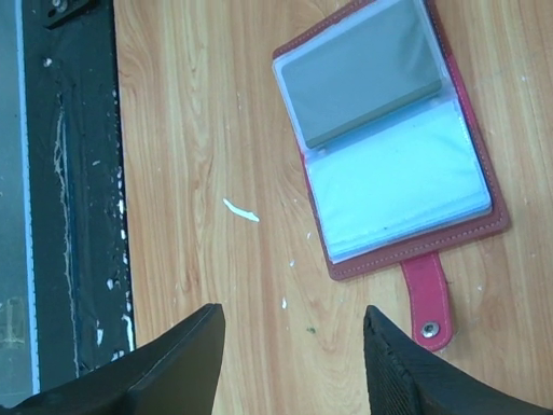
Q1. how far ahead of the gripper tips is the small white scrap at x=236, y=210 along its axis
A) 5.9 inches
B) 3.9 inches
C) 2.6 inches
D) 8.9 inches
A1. A

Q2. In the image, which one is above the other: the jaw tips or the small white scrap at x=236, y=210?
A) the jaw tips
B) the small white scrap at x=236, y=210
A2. B

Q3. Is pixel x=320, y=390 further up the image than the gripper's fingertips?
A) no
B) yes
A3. A

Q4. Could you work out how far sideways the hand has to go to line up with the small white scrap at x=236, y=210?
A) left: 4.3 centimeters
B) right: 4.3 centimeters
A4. A

